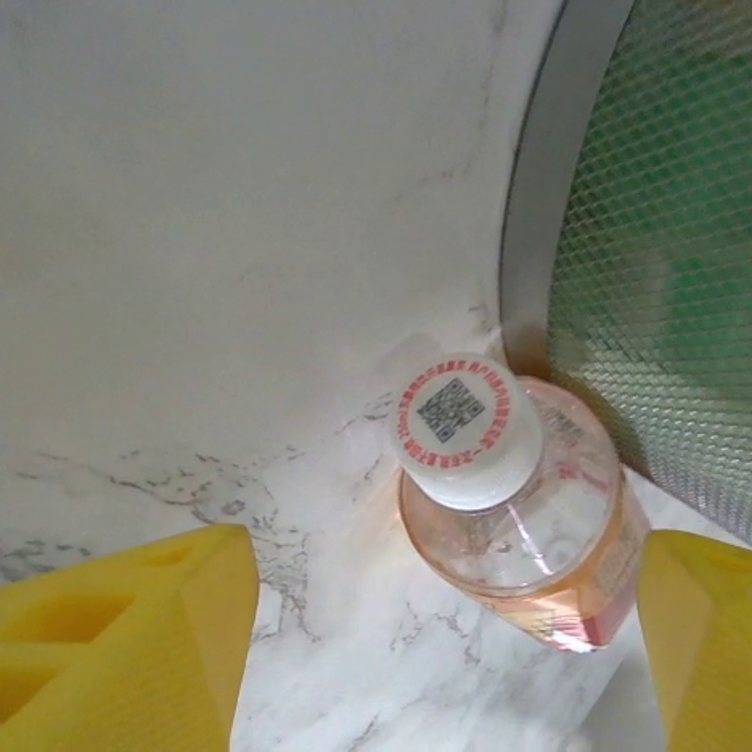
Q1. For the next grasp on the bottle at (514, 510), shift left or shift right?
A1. It's right for the bottle at (514, 510).

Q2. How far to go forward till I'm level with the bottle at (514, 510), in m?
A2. About 0.04 metres along the axis.

